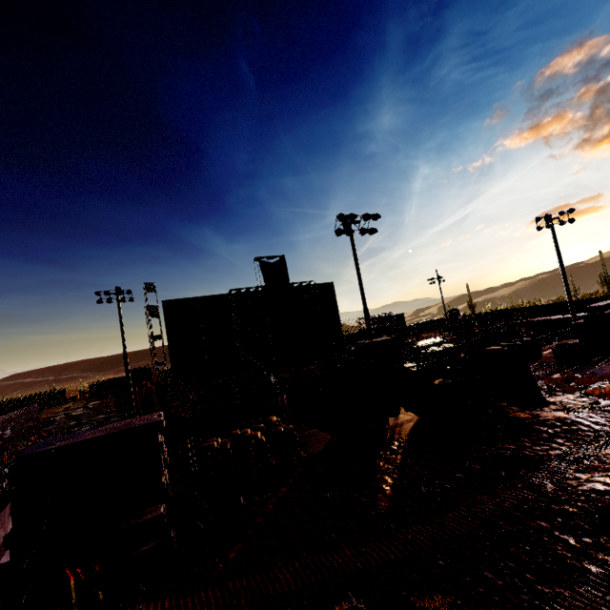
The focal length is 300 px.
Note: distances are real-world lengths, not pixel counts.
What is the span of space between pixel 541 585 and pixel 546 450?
5762 mm

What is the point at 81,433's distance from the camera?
10938 millimetres

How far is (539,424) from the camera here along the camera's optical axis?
11.6 meters

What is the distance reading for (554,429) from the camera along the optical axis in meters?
11.0

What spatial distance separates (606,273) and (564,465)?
6469 centimetres

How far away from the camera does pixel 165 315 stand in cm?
3684

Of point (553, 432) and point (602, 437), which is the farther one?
point (553, 432)

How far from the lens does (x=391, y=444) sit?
1254cm

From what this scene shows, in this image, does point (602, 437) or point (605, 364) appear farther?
point (605, 364)

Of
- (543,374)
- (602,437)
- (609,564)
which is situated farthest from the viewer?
(543,374)

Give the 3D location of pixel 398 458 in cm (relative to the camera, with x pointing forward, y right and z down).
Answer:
(1120, 345, 565)

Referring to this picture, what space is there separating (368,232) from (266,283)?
24.3 metres

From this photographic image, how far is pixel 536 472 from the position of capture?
887 centimetres

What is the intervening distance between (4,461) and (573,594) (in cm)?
2479

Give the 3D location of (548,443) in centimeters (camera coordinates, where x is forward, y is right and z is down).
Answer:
(1034, 825, 470)

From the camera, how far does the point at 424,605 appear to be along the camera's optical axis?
549cm

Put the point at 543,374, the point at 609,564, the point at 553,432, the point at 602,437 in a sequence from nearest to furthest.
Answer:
the point at 609,564, the point at 602,437, the point at 553,432, the point at 543,374

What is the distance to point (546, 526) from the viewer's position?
6805 mm

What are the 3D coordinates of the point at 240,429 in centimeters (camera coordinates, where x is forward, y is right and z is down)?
(2614, -551, 1066)

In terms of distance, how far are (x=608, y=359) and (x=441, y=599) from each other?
2180 cm

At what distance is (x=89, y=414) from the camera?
35.4 metres

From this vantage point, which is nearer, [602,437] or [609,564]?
[609,564]

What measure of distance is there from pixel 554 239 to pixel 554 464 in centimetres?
2539
